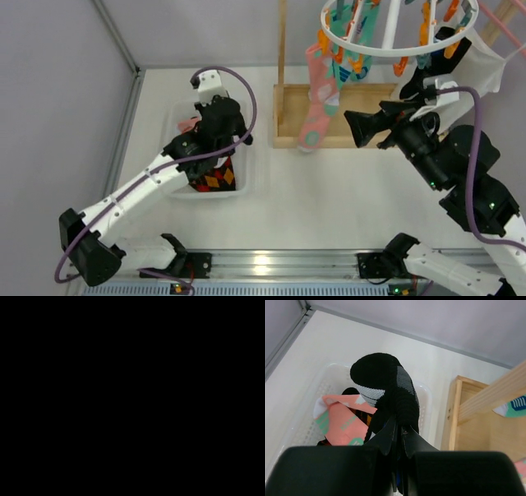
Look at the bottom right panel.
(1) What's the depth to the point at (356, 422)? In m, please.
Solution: The point at (356, 422) sits about 0.378m away.
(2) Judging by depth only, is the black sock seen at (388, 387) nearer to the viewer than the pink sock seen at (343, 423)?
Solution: yes
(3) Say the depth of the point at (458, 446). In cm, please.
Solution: The depth is 43.1cm.
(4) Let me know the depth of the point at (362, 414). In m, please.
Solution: Close to 0.419m.
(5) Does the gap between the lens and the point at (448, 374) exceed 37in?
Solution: no
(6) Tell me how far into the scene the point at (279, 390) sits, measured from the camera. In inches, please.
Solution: About 16.8in.
